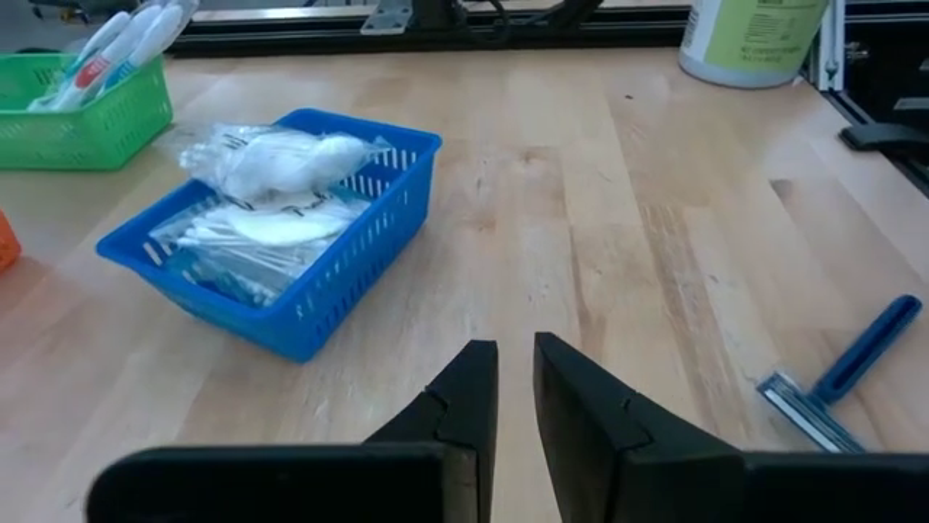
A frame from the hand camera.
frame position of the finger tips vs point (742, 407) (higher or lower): Higher.
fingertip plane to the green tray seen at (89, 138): 10.4 in.
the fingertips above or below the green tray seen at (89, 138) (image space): Below.
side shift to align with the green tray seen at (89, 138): Left by 11.7 in.
